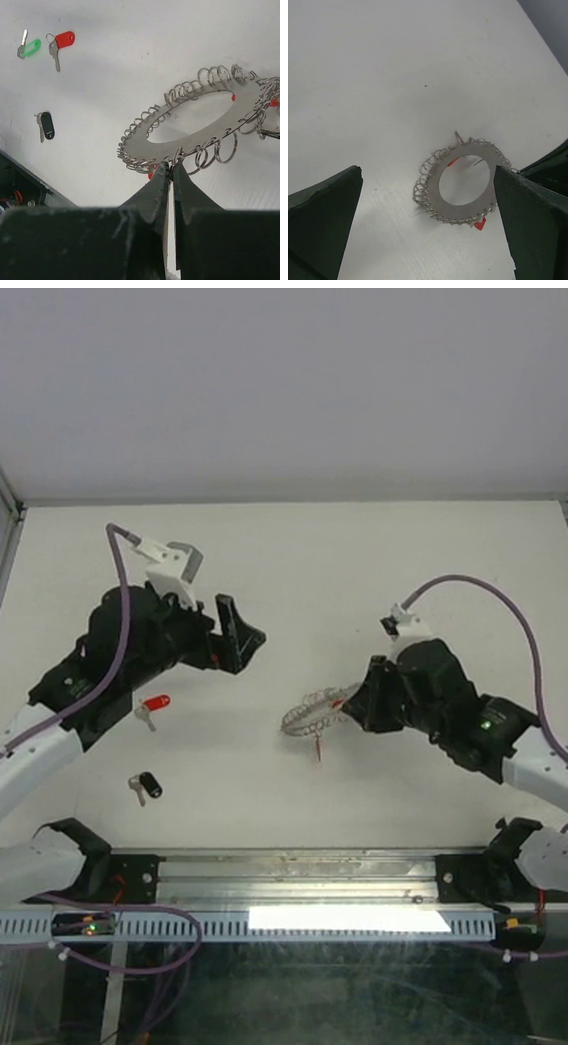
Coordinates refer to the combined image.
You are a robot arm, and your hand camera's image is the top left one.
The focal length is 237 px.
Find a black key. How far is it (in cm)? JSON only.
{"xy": [46, 124], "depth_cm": 40.2}
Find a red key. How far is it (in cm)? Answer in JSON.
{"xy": [63, 40], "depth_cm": 38.0}
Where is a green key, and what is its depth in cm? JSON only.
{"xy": [30, 48], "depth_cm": 42.4}
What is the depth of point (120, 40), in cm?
32.6
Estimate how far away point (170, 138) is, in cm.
29.2
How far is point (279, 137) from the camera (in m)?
0.233
